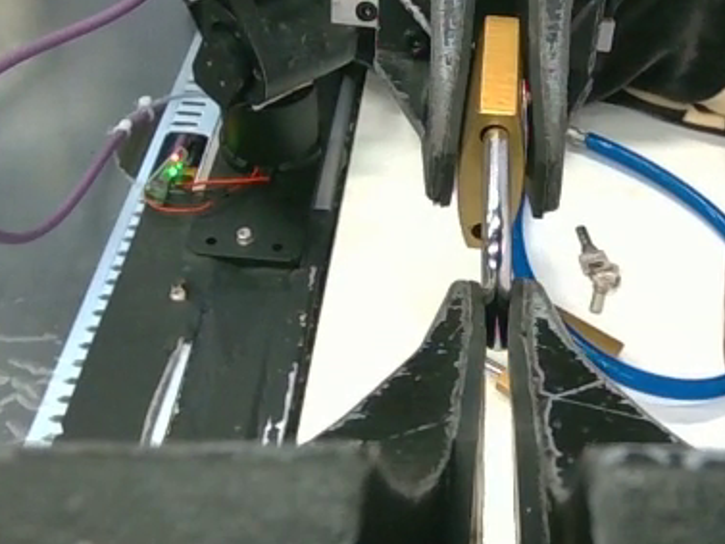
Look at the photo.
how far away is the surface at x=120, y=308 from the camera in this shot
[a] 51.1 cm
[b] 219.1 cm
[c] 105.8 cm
a

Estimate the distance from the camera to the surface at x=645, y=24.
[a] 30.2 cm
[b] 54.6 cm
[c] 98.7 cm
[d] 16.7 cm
b

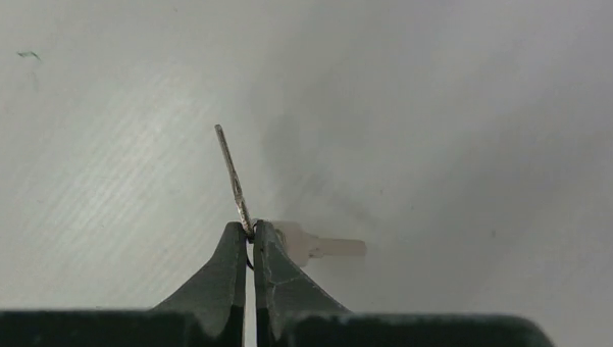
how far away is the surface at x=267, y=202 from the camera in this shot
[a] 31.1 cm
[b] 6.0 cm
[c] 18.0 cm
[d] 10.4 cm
c

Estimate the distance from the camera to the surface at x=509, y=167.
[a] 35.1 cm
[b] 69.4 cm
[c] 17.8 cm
c

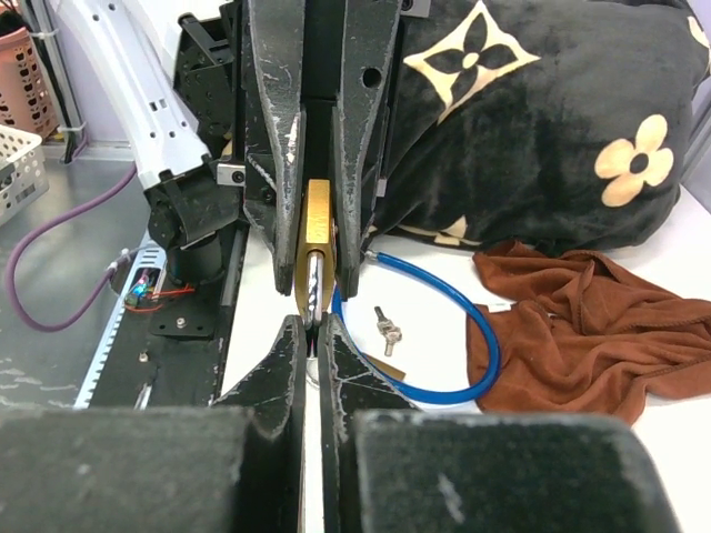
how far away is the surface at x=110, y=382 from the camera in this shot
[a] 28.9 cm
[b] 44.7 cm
b

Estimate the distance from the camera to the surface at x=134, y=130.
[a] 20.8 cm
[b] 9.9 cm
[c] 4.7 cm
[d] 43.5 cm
d

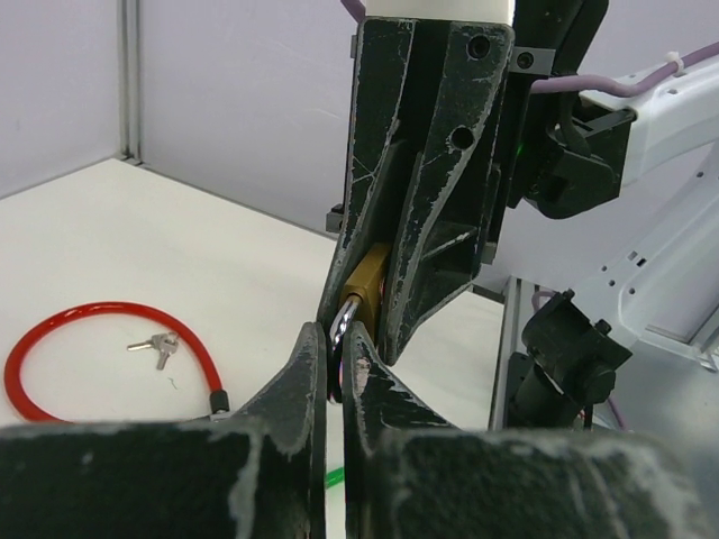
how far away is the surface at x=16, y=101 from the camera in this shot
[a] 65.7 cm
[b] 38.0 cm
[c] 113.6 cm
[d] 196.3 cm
a

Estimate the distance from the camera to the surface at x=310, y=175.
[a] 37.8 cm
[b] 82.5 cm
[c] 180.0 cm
b

